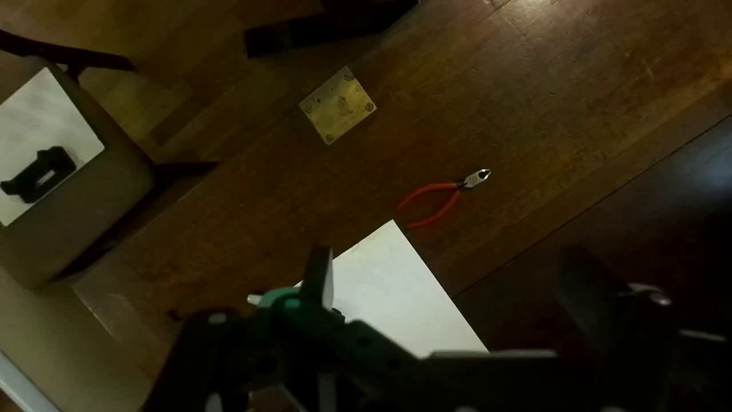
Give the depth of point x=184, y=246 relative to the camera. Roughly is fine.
~60 centimetres
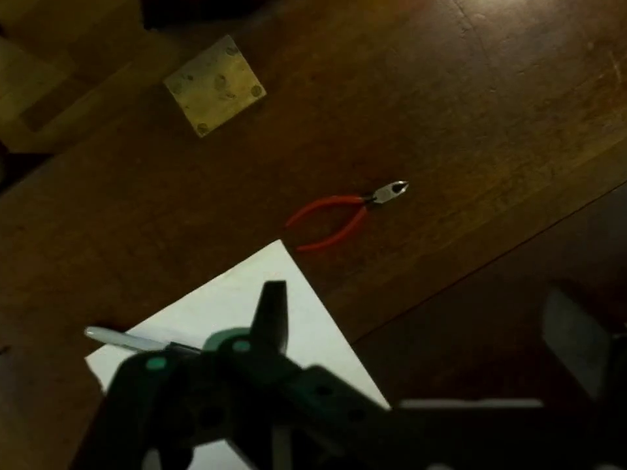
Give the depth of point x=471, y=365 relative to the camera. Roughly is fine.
~52 centimetres
